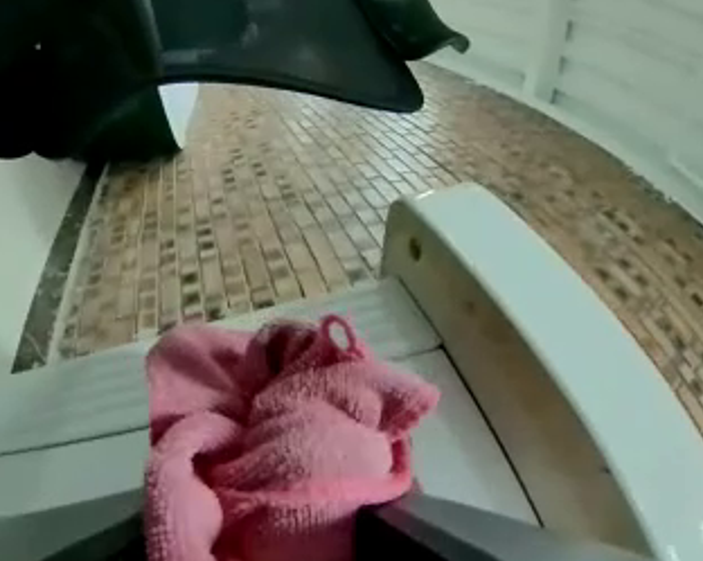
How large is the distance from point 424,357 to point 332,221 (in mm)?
888

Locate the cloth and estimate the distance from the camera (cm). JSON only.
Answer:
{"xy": [269, 510], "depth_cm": 6.8}

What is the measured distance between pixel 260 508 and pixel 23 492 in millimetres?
128

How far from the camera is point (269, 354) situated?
103mm

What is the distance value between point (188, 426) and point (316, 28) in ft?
1.984

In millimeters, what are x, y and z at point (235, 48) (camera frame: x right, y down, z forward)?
(-146, -326, 406)

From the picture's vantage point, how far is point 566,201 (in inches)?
45.68

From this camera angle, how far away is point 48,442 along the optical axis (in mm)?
106

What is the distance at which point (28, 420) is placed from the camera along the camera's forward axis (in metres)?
0.111

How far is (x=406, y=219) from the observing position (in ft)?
0.560

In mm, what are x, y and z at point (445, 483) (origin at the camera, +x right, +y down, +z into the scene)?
(38, 75, 116)

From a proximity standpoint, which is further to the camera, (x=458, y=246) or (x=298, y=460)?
(x=458, y=246)

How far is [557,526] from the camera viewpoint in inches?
3.89

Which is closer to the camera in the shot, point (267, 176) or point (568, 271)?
point (568, 271)

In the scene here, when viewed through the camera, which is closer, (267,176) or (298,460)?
(298,460)

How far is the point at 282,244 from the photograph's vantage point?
93.4 centimetres

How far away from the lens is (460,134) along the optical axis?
1.524 metres

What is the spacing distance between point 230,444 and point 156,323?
77.2 cm
